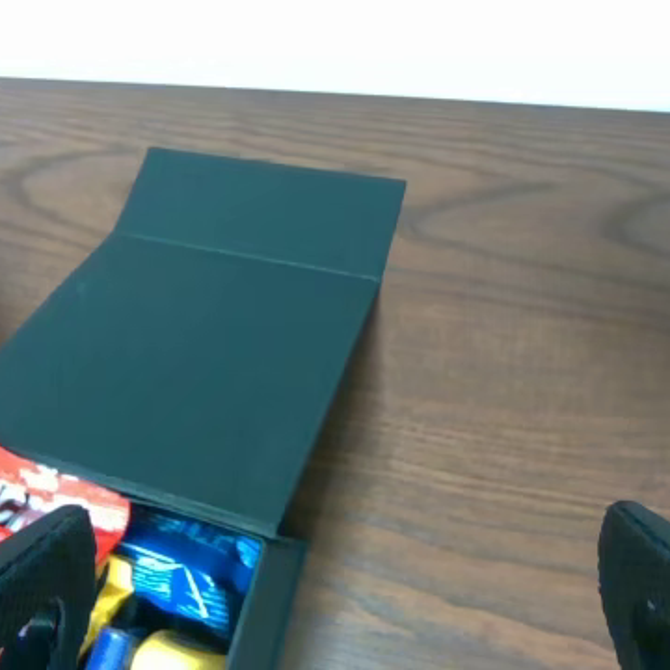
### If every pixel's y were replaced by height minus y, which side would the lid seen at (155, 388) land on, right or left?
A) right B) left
B) left

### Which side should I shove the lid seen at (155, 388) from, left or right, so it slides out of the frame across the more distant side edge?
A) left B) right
A) left

